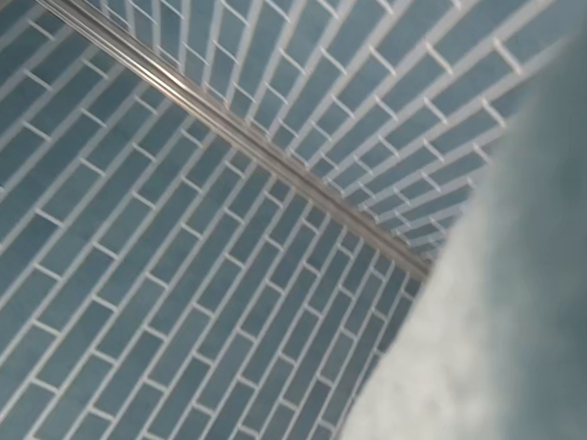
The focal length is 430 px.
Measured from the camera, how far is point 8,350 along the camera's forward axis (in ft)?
2.31

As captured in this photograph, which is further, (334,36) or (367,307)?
(367,307)

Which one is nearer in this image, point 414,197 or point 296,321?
point 414,197

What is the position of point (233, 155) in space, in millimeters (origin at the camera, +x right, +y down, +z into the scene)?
(-94, -105, 835)

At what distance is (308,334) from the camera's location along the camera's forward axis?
0.81 metres

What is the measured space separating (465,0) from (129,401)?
0.69m

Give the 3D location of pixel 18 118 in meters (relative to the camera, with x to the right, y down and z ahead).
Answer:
(-0.382, -0.134, 0.762)

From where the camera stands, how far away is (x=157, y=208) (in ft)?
2.58

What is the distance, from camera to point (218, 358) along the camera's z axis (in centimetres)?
77.0

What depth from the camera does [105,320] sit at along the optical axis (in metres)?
0.74

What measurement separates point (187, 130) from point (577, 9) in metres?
0.65

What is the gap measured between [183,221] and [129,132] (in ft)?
0.51

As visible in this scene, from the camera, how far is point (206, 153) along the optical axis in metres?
0.82

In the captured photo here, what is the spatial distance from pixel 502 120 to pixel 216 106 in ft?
1.69

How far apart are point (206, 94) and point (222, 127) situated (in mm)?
56

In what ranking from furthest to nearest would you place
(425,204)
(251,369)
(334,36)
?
1. (251,369)
2. (425,204)
3. (334,36)

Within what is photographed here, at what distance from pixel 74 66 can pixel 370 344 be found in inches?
25.99

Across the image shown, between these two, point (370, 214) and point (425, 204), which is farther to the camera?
point (370, 214)

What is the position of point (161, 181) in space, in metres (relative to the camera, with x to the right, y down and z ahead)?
(-0.204, -0.056, 0.797)

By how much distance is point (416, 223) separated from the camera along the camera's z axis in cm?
76.0

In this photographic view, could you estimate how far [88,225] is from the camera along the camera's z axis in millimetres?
758

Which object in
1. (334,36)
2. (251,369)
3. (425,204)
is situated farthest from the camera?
(251,369)

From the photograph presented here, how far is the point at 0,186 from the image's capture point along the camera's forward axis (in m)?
0.74
